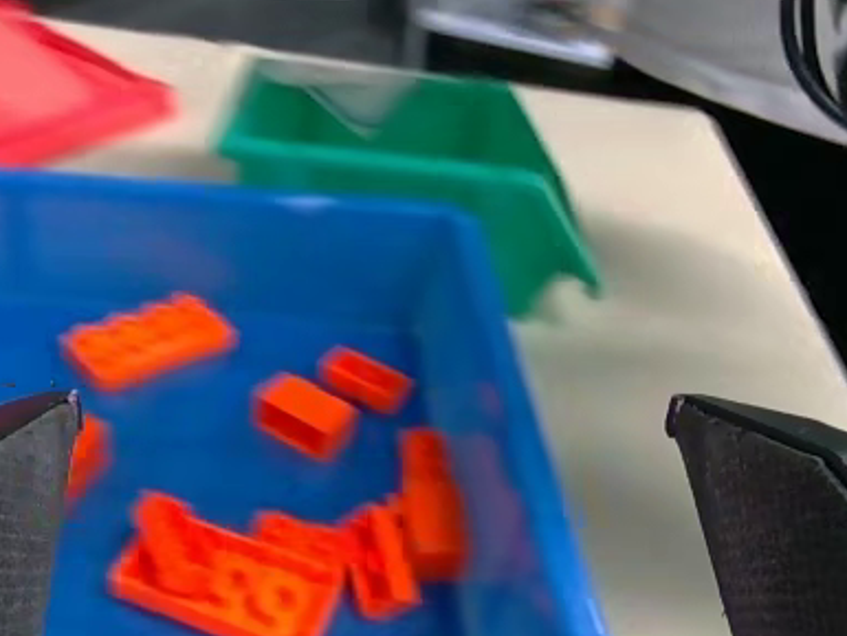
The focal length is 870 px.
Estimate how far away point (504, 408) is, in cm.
25.6
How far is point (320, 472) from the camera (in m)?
0.299
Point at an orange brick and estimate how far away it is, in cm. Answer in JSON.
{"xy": [293, 408], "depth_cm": 30.6}
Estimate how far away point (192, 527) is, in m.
0.251
